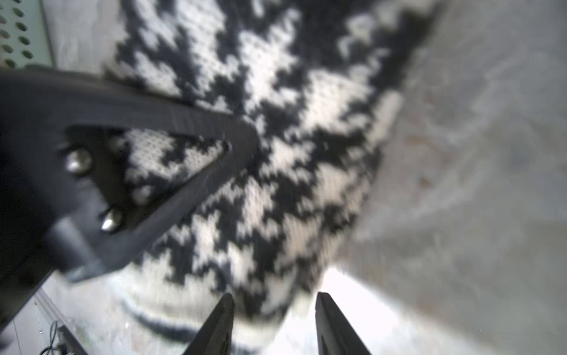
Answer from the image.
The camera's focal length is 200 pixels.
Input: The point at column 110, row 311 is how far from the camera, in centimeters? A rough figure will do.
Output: Around 29 cm.
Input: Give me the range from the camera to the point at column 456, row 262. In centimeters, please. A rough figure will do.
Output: Roughly 9 cm.
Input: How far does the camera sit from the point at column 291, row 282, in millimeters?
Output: 118 mm, roughly.
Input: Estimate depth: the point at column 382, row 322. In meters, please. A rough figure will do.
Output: Its depth is about 0.10 m.
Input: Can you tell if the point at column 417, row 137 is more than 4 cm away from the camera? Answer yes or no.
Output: yes
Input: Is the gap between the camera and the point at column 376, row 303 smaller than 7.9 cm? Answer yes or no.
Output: no
